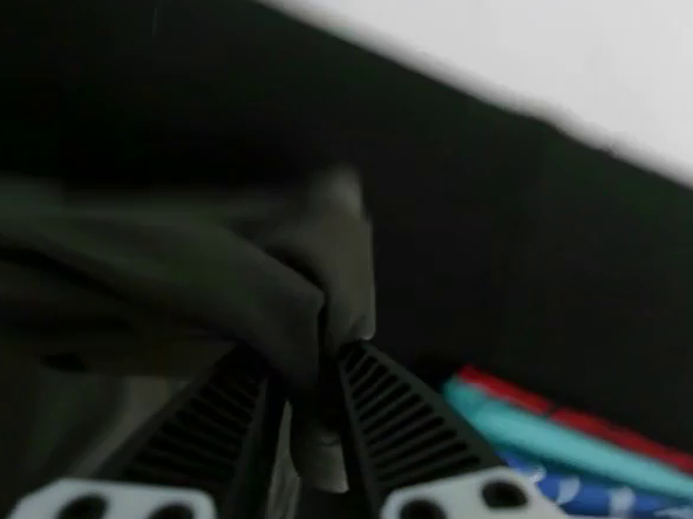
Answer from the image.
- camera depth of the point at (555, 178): 302 mm
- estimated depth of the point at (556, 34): 308 mm
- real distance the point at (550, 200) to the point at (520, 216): 22 mm
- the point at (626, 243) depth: 299 mm
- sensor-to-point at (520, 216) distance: 290 mm
